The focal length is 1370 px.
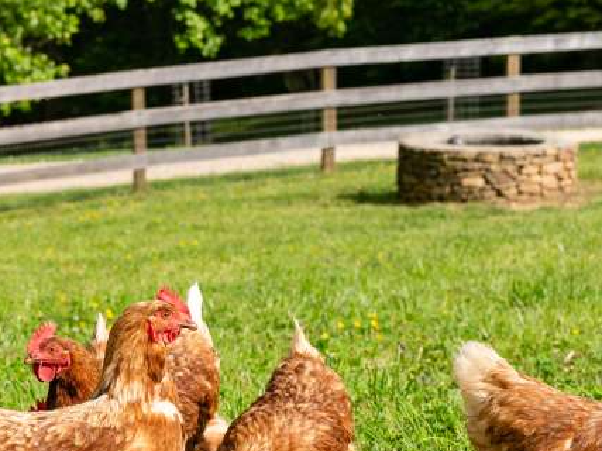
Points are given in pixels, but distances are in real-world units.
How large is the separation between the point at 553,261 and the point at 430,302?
1930mm

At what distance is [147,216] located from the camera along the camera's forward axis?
1523 cm

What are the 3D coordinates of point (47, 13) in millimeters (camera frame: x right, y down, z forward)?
(-4319, -3602, 23496)

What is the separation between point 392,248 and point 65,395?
244 inches

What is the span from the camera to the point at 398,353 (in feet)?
24.9

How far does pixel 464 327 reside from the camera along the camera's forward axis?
798 centimetres

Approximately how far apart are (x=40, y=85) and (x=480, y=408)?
1264cm

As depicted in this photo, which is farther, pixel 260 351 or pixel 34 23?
pixel 34 23

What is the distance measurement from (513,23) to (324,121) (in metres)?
16.2

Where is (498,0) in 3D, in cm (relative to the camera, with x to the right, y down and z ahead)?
(467, -530, 3278)

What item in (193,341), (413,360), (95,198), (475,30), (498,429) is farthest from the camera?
(475,30)

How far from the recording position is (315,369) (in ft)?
18.3

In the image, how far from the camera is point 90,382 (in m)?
5.51

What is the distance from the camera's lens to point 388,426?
639 centimetres

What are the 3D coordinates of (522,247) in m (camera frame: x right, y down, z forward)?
(1.80, 0.18, 11.15)

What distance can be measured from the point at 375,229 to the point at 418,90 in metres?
5.84

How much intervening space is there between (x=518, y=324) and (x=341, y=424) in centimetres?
282

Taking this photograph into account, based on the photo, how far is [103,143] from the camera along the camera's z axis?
25.9 meters

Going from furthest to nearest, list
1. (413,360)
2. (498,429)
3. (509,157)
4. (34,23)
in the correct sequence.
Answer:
(34,23)
(509,157)
(413,360)
(498,429)

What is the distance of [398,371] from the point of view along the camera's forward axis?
7174 millimetres

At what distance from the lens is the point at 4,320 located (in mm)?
8650

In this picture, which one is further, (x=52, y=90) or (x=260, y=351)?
(x=52, y=90)

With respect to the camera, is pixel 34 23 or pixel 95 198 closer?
pixel 95 198
